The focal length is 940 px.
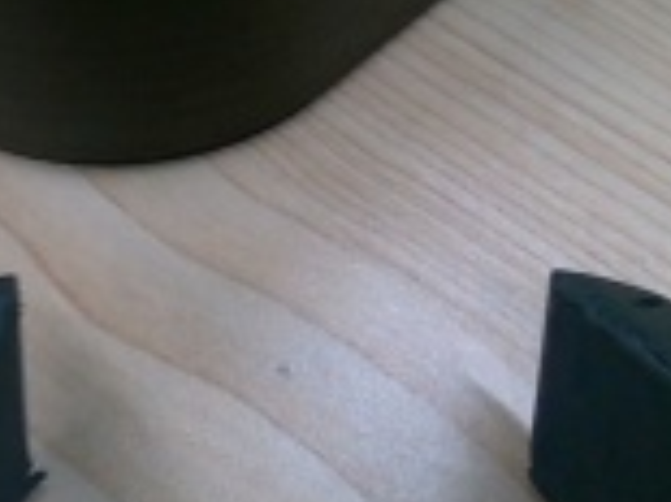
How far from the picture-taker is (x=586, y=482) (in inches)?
3.41

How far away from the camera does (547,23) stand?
149 mm

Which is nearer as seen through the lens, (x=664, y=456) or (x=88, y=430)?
(x=664, y=456)

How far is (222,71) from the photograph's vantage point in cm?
11.6

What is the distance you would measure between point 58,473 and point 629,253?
78mm

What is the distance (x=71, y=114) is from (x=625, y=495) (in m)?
0.076

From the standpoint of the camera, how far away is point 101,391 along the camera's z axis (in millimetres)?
108

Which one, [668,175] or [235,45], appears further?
[668,175]

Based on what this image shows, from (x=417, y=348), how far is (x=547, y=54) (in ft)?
0.179

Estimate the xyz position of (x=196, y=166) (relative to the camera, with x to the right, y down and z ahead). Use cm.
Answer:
(-1.9, -1.1, 12.8)

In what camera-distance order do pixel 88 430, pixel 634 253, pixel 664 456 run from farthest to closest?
pixel 634 253
pixel 88 430
pixel 664 456

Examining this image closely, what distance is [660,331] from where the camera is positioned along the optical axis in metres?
0.083

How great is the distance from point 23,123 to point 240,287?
0.115ft

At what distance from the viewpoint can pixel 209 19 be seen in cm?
10.9

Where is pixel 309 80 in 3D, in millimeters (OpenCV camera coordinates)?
(-4, -23, 130)

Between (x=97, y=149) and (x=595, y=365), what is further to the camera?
(x=97, y=149)

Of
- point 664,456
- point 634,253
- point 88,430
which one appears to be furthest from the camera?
point 634,253

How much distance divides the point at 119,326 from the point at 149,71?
0.102ft

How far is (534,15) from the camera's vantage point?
15.0 centimetres

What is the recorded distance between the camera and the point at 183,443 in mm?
106

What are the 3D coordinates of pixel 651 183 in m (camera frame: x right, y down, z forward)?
(0.042, -0.009, 0.135)

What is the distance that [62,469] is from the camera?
4.04 inches

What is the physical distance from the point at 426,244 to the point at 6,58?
0.058 meters
